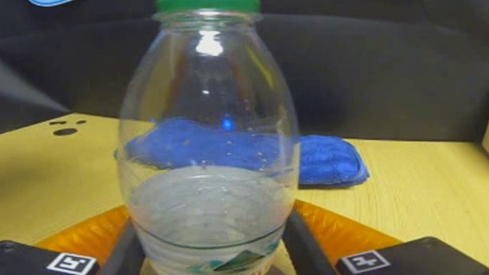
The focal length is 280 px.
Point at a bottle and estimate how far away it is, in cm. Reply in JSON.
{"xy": [207, 148], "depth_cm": 8.8}
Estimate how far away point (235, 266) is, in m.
0.100
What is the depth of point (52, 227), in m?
0.229
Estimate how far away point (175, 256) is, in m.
0.098
